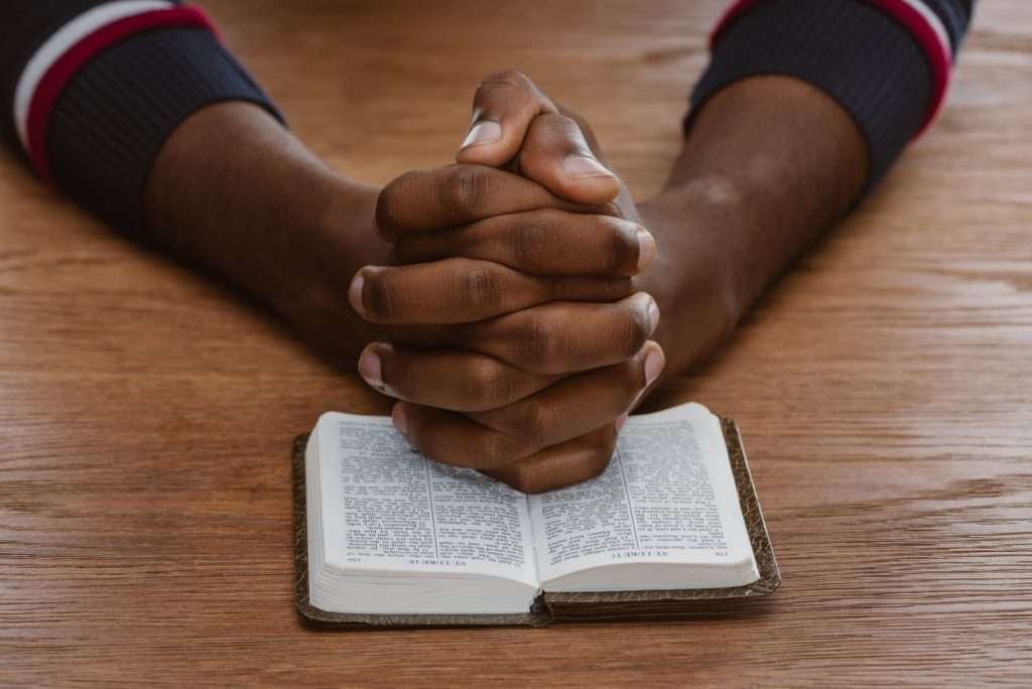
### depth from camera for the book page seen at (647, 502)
Approximately 61.1 centimetres.

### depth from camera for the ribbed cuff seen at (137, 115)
Approximately 75.5 centimetres.

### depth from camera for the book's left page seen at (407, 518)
Approximately 59.9 centimetres.

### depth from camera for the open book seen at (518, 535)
Approximately 60.0 centimetres.

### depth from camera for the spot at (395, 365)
Approximately 62.4 centimetres.

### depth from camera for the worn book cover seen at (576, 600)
Approximately 58.1 centimetres.

